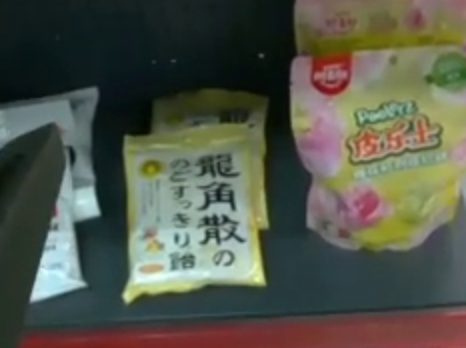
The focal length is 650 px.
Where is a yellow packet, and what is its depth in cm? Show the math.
Position in the image: (191, 167)
Edge pixels: (129, 217), (251, 207)
Apparent span = √((251 − 129)² + (217 − 207)²) = 122 px
Real span ≈ 12.1 cm
Distance from the camera = focal length × real span / apparent span = 650 × 12.1 / 122 = 64.5 cm
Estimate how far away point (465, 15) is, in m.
0.609
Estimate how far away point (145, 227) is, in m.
0.639
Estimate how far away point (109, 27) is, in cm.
71.8
